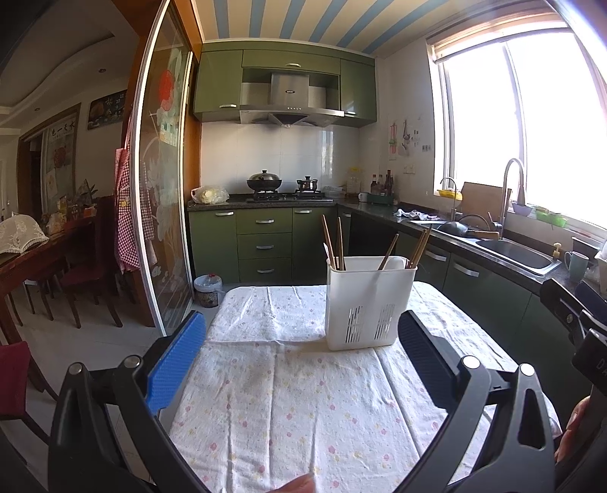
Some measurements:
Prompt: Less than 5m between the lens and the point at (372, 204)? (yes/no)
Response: Yes

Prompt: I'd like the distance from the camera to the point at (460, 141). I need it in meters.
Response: 1.340m

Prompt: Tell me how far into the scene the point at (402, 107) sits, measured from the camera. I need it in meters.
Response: 1.728m

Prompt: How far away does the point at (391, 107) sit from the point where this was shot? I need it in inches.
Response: 73.8in

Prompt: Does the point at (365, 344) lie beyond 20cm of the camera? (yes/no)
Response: Yes

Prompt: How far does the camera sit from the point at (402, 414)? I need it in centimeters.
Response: 24.4cm

